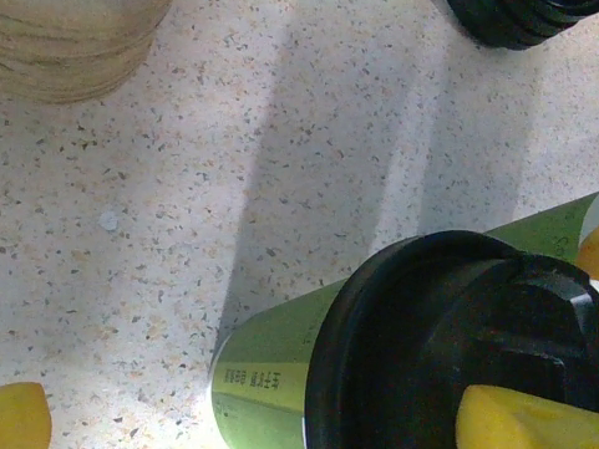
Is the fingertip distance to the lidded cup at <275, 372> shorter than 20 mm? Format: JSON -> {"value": false}
